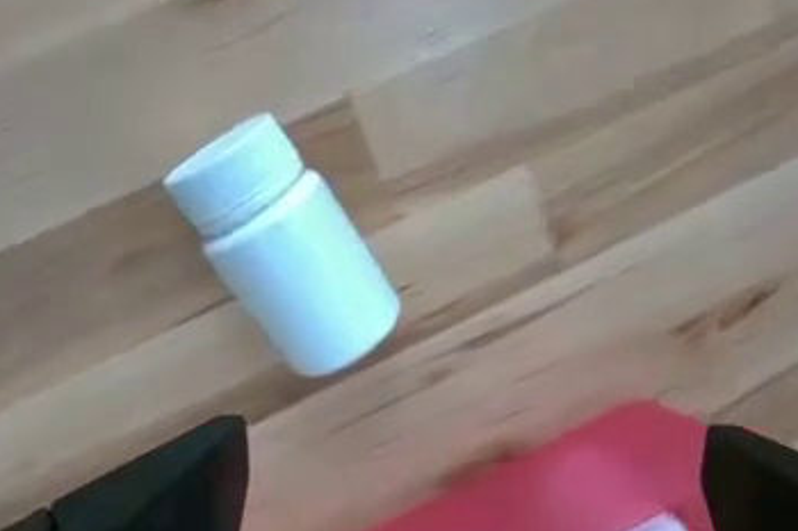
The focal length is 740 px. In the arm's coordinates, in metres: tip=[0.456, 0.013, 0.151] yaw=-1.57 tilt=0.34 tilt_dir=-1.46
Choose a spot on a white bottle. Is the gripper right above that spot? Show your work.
White bottle: at (286, 249)
Spot straight below the gripper: (327, 288)
Gap right in the image ≈ -0.010 m
Gap up in the image ≈ 0.012 m
Image right, in the arm's axes = (cos(yaw), sin(yaw)) = (cos(-1.57), sin(-1.57)) = (0.001, -1.000)
Image up, in the arm's axes = (-sin(yaw), cos(yaw)) = (1.000, 0.001)
Move = gap right × image right + gap up × image up = -0.010 × (0.001, -1.000) + 0.012 × (1.000, 0.001) = (0.012, 0.010) m
New position = tip + move = (0.456, 0.013) + (0.012, 0.010) = (0.468, 0.023) m
Distance to move = √(0.012² + 0.010²) = 0.016 m
Lined up (within 0.02 m)? 0.016 < 0.02, so yes
